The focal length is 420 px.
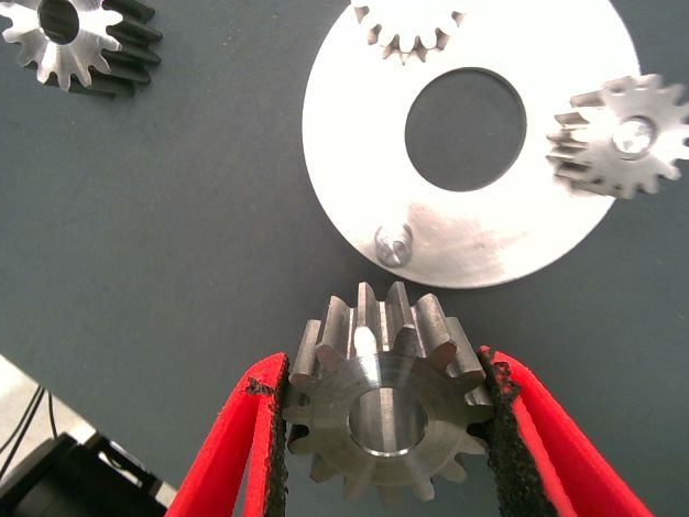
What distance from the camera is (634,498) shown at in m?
0.061

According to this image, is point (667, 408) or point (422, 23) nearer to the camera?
point (422, 23)

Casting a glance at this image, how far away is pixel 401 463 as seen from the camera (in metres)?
0.086

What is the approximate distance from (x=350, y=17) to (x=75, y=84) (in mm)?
113

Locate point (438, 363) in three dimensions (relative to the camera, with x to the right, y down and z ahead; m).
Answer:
(0.018, 0.020, 0.079)

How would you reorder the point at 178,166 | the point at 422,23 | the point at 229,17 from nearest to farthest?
the point at 422,23 → the point at 229,17 → the point at 178,166

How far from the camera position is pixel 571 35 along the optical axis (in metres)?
0.161

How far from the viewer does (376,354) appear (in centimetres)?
7.9

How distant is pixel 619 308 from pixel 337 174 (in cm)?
14.9

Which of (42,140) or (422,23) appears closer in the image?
(422,23)

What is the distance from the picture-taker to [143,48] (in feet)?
0.585

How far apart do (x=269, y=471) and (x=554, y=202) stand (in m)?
0.159

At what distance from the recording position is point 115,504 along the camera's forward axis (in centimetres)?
51.9

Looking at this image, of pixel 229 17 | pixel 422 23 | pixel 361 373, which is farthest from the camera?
pixel 229 17

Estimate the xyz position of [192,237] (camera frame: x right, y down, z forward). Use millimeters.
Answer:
(-75, -11, 208)

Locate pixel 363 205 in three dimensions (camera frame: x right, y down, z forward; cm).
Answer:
(0.9, -2.4, 18.8)

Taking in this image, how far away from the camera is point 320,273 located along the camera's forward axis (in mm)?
206

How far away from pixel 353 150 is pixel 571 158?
85mm

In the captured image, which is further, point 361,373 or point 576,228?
point 576,228

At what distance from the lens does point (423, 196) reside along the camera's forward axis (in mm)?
184

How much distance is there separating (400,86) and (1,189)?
0.675 feet

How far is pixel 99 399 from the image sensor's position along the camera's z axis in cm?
24.8

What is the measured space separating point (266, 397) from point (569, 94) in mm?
163
